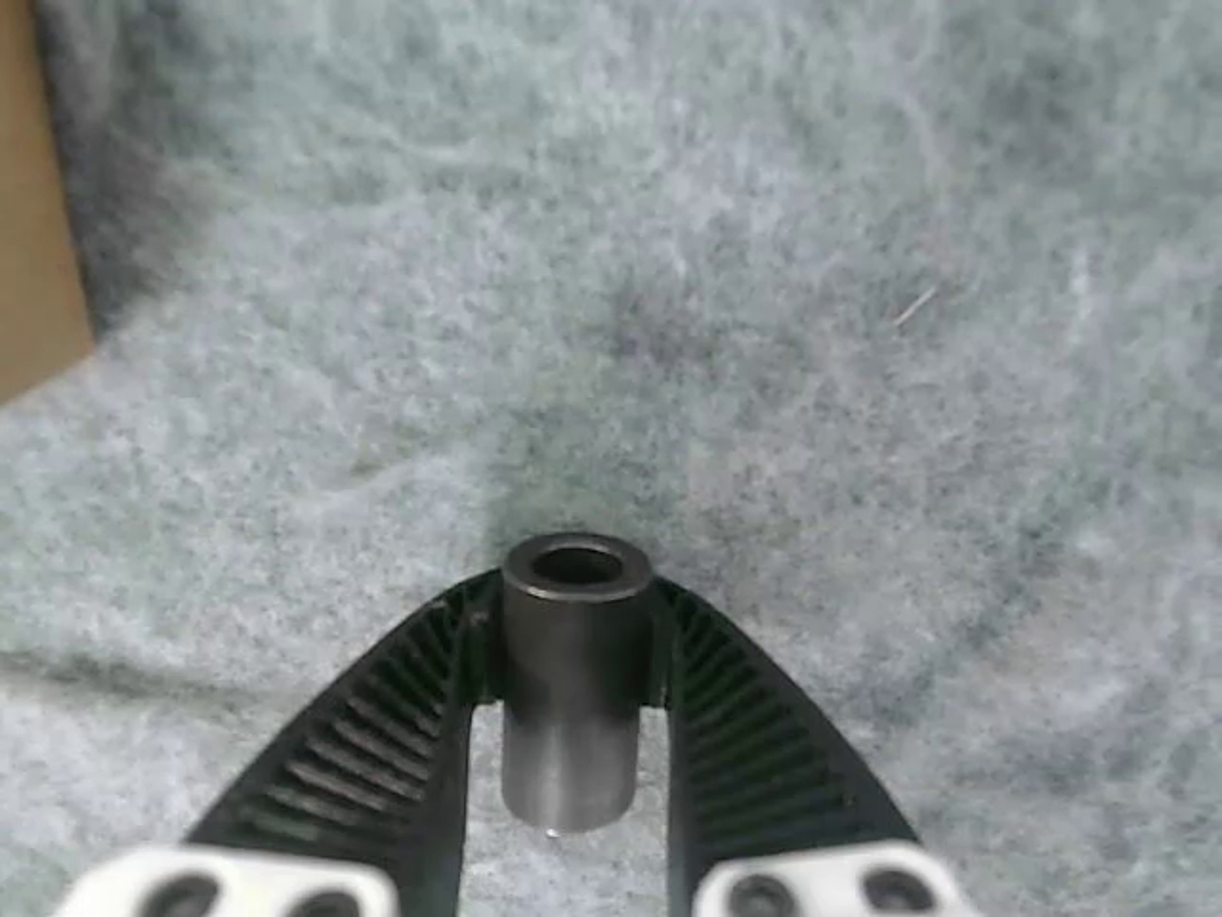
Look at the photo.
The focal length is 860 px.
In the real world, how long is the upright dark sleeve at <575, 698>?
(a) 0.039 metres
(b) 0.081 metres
(a) 0.039 metres
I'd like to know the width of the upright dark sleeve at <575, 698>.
0.019 metres
